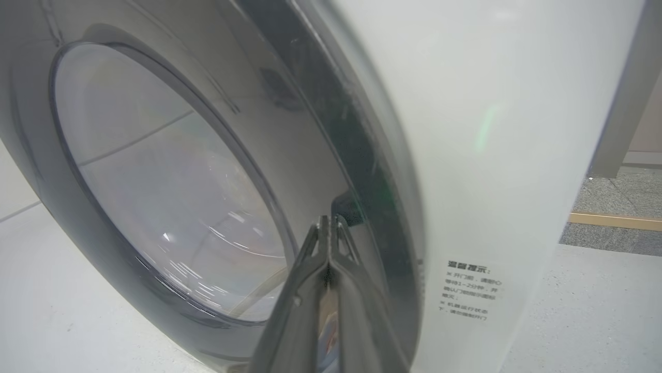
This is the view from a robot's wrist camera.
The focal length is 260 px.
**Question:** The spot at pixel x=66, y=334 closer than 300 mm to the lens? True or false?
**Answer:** False

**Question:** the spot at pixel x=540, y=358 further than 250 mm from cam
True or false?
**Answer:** True

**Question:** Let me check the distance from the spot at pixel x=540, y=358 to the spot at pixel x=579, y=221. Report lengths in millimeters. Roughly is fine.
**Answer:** 428

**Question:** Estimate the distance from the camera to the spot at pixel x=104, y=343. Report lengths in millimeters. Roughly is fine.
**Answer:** 693

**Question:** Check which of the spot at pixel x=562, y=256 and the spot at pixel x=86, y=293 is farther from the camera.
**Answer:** spot at pixel x=86, y=293

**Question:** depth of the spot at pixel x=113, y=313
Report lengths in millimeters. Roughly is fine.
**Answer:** 791

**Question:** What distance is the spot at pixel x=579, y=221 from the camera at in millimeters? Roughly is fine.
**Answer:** 693

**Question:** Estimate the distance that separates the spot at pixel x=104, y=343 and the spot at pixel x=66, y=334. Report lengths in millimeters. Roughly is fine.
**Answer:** 168

